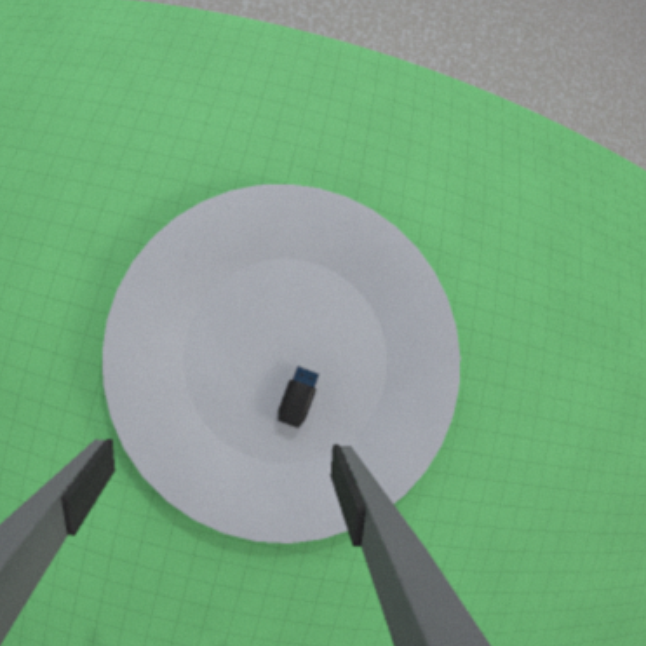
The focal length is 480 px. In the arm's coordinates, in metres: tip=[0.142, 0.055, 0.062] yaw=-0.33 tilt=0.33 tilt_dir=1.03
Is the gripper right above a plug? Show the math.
Plug: pixel (298, 397)
Where the gripper would land: (220, 432)
Offset right in the image ≈ 0.045 m
Offset up in the image ≈ 0.022 m
Image right, in the arm's axes = (cos(yaw), sin(yaw)) = (cos(-0.33), sin(-0.33)) = (0.946, -0.324)
Image up, in the arm's axes = (-sin(yaw), cos(yaw)) = (0.324, 0.946)
Move = offset right · image right + offset up · image up = 0.045 · (0.946, -0.324) + 0.022 · (0.324, 0.946) = (0.050, 0.006) m
Target = tip + move = (0.142, 0.055) + (0.050, 0.006) = (0.192, 0.061) m
Length of the move = √(0.050² + 0.006²) = 0.050 m
Lined up (within 0.02 m)? 0.050 ≥ 0.02, so no
